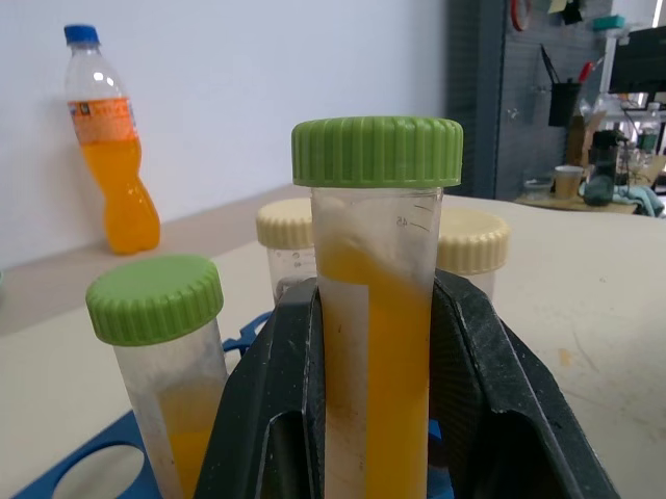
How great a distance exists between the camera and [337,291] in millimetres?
81

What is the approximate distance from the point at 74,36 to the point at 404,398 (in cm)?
48.9

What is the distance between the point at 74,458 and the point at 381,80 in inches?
36.03

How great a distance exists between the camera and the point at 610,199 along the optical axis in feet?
3.70

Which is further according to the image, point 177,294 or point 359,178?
point 177,294

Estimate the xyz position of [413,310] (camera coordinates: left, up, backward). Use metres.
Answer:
(-0.016, -0.011, -0.079)

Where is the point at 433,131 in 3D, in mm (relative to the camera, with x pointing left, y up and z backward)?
(-17, 20, -69)

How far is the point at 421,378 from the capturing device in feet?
0.28

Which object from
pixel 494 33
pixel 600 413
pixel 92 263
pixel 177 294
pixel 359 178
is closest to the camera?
pixel 359 178

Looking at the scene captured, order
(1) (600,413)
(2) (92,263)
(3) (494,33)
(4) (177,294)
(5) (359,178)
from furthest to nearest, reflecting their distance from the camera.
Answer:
1. (3) (494,33)
2. (2) (92,263)
3. (1) (600,413)
4. (4) (177,294)
5. (5) (359,178)

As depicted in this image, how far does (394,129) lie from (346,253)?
2.4 cm

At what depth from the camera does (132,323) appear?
0.10m

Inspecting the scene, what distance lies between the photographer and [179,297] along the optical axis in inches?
4.07

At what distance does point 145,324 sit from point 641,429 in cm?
22.7

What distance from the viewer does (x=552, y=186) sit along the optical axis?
4.090ft

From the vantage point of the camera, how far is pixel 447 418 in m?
0.07

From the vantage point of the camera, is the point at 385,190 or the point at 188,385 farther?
the point at 188,385

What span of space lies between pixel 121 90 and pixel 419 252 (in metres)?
0.48

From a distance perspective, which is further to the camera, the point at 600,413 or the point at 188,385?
the point at 600,413

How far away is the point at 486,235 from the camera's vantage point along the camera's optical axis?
0.12 meters

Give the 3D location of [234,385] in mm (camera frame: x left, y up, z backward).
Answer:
(15, -21, -64)

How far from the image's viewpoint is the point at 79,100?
42.0 cm

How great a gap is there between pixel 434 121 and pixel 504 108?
1131mm
